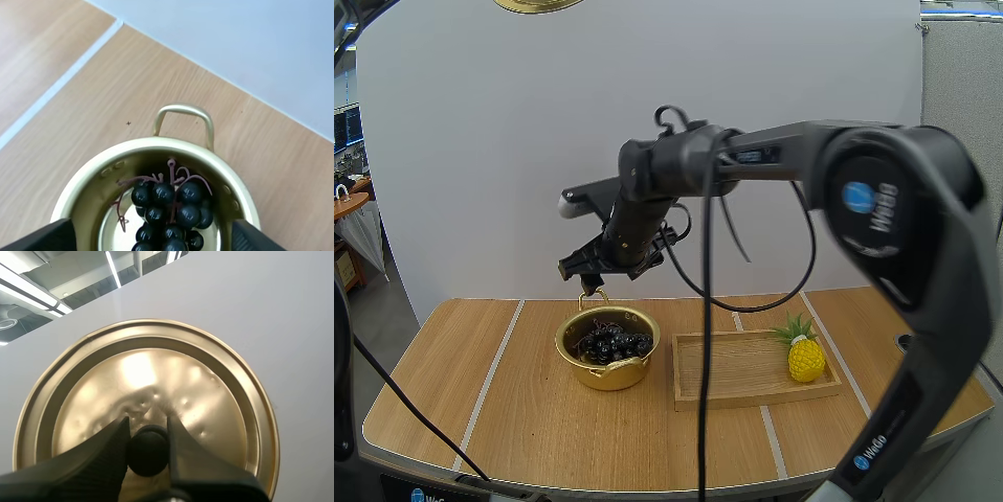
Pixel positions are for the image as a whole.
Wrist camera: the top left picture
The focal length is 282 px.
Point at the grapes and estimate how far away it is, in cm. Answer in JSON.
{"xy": [168, 250], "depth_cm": 22.0}
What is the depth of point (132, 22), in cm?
38.3
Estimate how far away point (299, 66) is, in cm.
36.4
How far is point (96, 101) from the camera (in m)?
0.343
